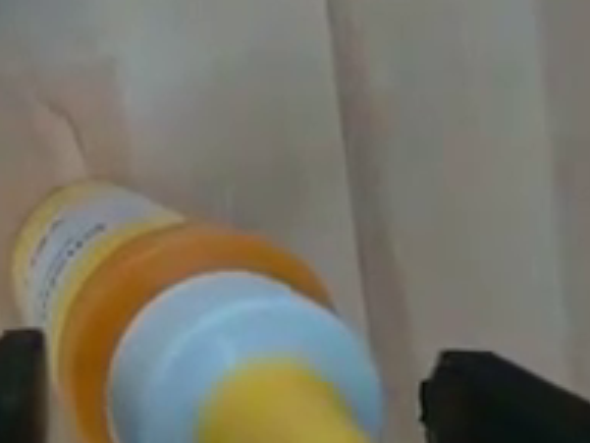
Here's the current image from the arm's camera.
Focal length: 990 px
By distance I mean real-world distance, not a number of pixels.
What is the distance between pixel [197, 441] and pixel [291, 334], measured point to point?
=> 1.4 cm
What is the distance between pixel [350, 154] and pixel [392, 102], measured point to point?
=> 1.4 cm
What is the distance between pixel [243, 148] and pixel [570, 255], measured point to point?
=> 7.9 cm
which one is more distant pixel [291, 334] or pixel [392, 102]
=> pixel [392, 102]
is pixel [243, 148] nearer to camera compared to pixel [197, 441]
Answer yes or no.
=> no
